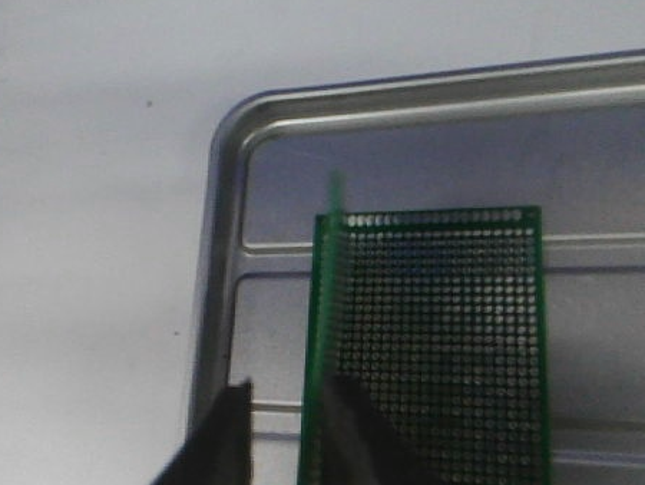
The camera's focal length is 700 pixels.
- What depth would a depth sensor at the camera report for the spot at pixel 159,182?
- 216 mm
- Is the spot at pixel 271,121 located more distant from the camera compared to the spot at pixel 546,441? Answer yes or no.
- yes
- What's the z-distance of the spot at pixel 284,442 from the camera?
- 181 mm
- So how far away from us is the spot at pixel 247,218 in this picture?
- 203 mm
- Is it more than 100 mm from the camera to the spot at pixel 36,89? Answer yes or no.
- yes
- Tell me the distance from the viewpoint to the spot at pixel 503,415.
- 168 mm
